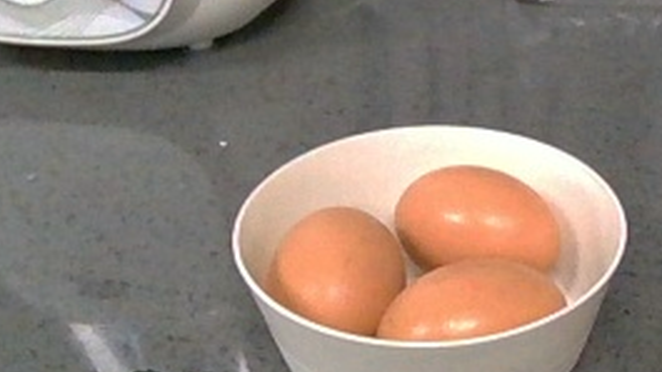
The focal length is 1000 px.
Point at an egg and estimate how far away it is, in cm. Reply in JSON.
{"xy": [483, 295], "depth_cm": 27.8}
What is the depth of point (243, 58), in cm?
52.4
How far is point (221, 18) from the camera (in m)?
0.50
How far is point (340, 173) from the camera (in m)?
0.34
